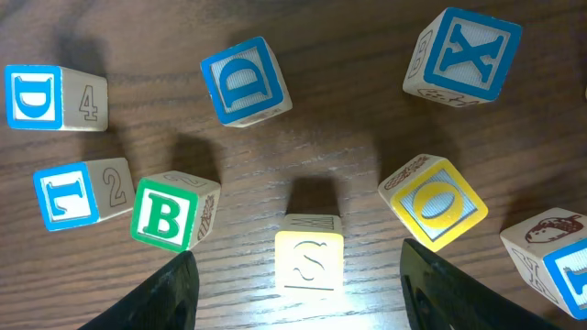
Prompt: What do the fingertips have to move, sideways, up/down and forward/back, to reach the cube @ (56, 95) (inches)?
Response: 4.3 inches left, 1.7 inches up, 2.6 inches forward

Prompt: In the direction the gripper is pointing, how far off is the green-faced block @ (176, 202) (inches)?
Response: 1.7 inches

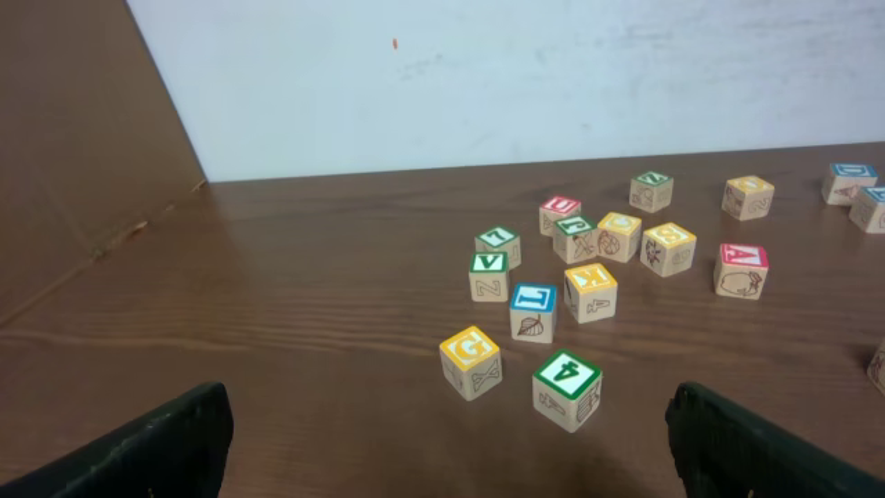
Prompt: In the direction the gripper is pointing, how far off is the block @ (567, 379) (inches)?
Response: 5.1 inches

